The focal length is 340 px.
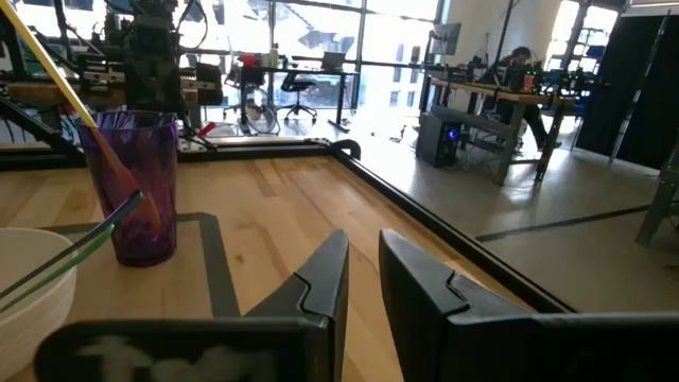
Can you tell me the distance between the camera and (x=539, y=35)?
4.171 metres

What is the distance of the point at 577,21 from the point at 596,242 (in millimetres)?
3269

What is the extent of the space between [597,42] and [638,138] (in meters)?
1.278

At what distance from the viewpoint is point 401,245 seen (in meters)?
0.091

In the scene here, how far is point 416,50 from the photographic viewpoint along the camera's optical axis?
4.958m

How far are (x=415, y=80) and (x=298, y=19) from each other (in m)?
1.877

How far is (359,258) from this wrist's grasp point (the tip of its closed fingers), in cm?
33.1

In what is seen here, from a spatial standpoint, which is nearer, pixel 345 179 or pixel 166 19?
pixel 166 19

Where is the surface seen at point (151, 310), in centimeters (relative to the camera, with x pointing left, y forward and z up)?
(17.4, 31.9, -11.2)

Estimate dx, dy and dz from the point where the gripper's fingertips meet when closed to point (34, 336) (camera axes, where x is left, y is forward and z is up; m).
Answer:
(0.203, 0.108, -0.075)

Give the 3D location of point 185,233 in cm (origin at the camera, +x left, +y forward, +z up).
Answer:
(19.8, 44.6, -5.8)

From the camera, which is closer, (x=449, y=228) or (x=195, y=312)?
(x=195, y=312)

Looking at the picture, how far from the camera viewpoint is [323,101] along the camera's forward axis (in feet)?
16.127

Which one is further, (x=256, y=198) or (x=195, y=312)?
(x=256, y=198)

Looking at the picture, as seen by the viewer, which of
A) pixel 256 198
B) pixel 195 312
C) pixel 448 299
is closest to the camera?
pixel 448 299

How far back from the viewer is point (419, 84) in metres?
5.179

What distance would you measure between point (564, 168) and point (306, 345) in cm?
467.0

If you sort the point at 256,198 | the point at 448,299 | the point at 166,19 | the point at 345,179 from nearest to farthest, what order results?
the point at 448,299, the point at 166,19, the point at 256,198, the point at 345,179

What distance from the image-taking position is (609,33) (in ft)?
13.415

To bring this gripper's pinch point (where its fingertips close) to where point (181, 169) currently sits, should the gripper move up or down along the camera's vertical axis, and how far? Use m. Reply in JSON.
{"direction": "up", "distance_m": 0.057}

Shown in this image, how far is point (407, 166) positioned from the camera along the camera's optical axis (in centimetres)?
346.9

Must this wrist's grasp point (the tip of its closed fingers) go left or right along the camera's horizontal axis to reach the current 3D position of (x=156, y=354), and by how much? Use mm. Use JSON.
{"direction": "left", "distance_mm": 29}

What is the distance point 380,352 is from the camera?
30.1 cm

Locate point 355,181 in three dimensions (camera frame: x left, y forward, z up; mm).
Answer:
(-34, 680, 15)

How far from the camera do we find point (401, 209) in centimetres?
57.7

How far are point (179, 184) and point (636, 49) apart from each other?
204.86 inches

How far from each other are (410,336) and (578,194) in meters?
3.816
